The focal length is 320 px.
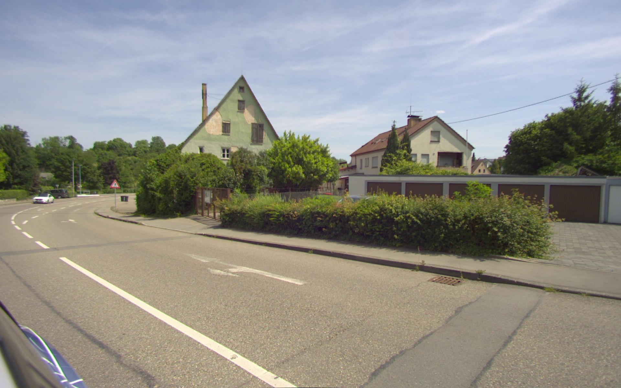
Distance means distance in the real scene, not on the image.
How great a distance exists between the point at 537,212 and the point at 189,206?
18631 millimetres

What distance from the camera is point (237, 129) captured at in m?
31.6

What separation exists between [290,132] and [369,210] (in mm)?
20877

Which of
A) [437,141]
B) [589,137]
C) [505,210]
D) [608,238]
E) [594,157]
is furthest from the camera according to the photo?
[437,141]

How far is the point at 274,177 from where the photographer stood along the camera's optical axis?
25920 millimetres

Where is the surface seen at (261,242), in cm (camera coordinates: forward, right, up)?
(988, -134, -147)

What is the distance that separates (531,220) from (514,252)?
2.78 ft

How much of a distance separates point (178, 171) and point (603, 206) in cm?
2431

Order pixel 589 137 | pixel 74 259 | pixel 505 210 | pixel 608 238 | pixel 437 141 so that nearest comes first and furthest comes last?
pixel 505 210, pixel 74 259, pixel 608 238, pixel 589 137, pixel 437 141

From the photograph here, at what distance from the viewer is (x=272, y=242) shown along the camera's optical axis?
970cm

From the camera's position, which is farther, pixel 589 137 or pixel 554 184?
pixel 589 137

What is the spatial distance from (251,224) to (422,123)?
98.1 ft

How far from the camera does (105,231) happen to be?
14.7 metres

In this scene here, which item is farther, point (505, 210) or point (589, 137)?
point (589, 137)

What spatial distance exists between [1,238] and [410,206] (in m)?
14.7

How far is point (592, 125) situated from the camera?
2251 cm

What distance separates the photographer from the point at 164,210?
72.0 ft

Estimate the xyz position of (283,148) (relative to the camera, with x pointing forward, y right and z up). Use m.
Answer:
(26.01, -1.75, 3.48)

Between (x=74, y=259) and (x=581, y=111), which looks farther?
(x=581, y=111)

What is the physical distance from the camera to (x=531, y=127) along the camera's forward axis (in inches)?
993

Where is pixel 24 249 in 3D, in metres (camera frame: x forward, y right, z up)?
(9.36, -8.15, -1.60)

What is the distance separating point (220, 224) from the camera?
1470 cm

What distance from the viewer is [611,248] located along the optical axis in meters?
10.5
